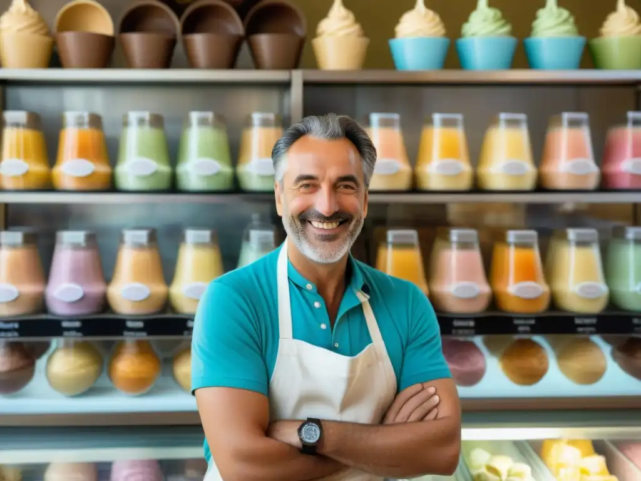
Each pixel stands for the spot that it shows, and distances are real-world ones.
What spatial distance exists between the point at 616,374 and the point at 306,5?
1613mm

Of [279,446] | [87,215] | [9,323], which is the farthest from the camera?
[87,215]

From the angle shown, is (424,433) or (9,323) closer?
(424,433)

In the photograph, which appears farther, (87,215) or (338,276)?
(87,215)

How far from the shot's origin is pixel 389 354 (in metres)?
1.32

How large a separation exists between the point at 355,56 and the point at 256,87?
0.45 metres

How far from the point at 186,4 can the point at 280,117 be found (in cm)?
48

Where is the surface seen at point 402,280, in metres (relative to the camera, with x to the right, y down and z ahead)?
(0.18, 0.09, 1.43)

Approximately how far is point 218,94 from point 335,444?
1.44m

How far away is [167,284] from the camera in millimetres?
2188

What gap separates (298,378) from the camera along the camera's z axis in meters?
1.26

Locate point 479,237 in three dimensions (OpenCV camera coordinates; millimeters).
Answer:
(550, -12, 2236)

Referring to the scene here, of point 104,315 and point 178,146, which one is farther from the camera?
point 178,146

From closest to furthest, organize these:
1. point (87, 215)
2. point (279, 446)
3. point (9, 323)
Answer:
point (279, 446), point (9, 323), point (87, 215)

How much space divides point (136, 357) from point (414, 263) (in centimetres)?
87

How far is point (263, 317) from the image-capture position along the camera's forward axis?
1266 mm

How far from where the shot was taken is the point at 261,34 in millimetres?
1877

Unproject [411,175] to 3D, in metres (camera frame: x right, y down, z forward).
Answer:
(0.28, -0.20, 1.97)

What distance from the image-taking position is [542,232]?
2.27 meters

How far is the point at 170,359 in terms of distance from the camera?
2.07 metres

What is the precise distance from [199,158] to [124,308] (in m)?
0.49

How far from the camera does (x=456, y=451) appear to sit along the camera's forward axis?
1.25 meters

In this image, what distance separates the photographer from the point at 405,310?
1.36 meters
